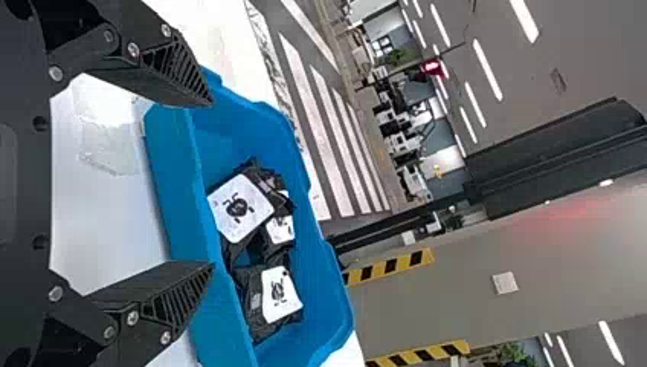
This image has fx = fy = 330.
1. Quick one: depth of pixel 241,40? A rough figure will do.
2ft
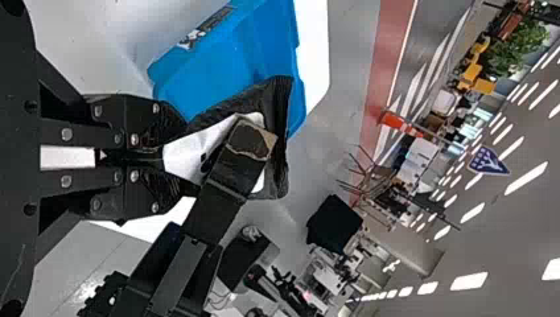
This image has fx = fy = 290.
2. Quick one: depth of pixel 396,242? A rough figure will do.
24ft
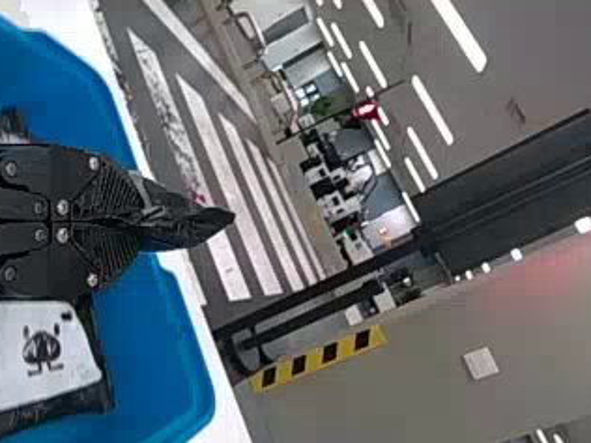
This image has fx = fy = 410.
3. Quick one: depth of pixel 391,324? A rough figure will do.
7ft
